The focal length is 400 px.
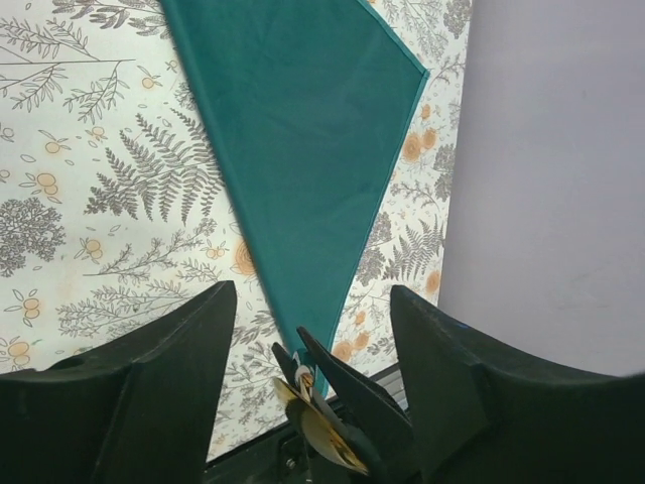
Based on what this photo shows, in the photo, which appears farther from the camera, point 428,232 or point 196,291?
point 428,232

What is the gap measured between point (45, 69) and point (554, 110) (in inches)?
23.39

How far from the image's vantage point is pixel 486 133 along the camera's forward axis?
621mm

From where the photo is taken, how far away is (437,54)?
542 millimetres

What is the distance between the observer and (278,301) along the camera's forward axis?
45.3cm

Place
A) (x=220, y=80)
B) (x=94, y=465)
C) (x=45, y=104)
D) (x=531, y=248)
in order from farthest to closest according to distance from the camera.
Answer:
(x=531, y=248), (x=220, y=80), (x=45, y=104), (x=94, y=465)

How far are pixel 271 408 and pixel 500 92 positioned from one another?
0.560 meters

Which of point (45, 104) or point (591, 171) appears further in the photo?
point (591, 171)

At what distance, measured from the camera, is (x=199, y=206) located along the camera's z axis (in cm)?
37.0

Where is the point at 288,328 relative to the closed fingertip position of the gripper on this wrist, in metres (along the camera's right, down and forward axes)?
(-0.030, 0.080, 0.322)

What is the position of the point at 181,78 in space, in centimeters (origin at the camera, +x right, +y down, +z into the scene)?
(-11.3, -14.2, 33.3)

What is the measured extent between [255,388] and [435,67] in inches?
19.14

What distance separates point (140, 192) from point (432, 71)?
421 millimetres

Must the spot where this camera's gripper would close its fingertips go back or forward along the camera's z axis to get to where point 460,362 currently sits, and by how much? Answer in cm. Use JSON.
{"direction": "back", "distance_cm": 7.0}

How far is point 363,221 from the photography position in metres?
0.516

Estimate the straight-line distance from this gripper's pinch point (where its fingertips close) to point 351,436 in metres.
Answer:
0.093

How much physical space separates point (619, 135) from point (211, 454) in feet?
2.077

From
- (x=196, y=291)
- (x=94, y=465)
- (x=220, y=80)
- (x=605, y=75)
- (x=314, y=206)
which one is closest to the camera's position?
(x=94, y=465)

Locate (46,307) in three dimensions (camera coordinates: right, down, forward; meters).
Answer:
(-0.211, 0.048, 0.308)

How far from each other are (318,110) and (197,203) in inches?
6.65

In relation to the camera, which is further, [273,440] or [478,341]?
[273,440]

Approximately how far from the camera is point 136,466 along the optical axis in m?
0.073

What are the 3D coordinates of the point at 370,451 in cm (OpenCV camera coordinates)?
(2.7, 9.9, 18.9)

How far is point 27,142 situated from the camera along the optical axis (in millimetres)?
277

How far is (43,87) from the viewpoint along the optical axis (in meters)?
0.275

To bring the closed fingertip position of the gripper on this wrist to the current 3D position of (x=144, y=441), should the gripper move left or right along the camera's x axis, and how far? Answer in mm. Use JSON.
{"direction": "left", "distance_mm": 31}

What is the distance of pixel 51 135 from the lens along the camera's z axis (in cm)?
28.5
